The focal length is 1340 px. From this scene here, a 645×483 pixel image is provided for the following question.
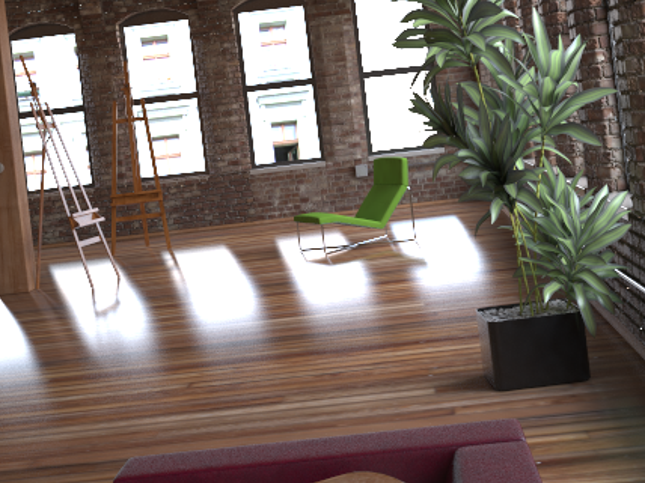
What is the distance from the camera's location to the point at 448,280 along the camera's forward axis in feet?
31.5

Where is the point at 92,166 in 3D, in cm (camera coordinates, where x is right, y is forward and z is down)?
(-291, 1688, -96)

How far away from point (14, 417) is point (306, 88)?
10576 millimetres

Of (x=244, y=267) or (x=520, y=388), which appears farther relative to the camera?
(x=244, y=267)

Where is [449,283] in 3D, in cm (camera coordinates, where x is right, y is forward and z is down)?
(89, 944, 29)

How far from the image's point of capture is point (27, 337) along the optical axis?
30.3 ft

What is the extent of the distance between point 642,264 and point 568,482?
1.84m

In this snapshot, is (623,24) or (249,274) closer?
(623,24)

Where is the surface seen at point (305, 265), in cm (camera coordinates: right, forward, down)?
(-15, 1160, 20)

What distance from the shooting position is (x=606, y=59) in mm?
7124

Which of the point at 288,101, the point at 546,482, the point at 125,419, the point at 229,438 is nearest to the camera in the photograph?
the point at 546,482

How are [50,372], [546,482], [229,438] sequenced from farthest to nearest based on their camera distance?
[50,372] > [229,438] > [546,482]

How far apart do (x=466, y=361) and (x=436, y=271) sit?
3554 mm

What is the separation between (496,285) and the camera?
29.9ft

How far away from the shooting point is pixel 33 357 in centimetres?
836

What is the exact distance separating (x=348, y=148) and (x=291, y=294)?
6.94 m

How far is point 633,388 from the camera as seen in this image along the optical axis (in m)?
5.66

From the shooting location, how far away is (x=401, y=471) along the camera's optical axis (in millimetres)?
2786

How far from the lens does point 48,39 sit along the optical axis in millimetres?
16858

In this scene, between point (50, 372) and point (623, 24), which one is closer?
point (623, 24)

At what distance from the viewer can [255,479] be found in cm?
281

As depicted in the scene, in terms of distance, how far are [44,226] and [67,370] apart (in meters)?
9.46

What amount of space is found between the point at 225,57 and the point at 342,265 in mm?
6006
